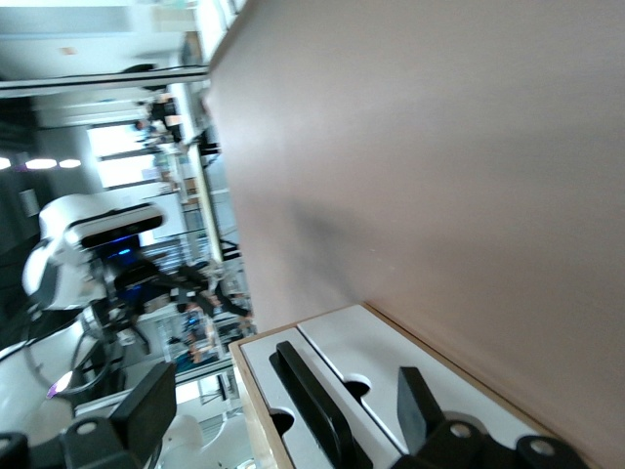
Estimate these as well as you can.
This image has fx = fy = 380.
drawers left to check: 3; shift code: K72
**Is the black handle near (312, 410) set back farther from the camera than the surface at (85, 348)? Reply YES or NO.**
NO

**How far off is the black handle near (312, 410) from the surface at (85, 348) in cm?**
48.4cm

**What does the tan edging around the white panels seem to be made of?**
The tan edging seems to be made of wood.

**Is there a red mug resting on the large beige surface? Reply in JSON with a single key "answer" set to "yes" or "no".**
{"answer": "no"}

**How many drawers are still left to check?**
There are 3 drawers left to check.

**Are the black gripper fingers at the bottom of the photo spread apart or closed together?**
The gripper fingers are spread apart.

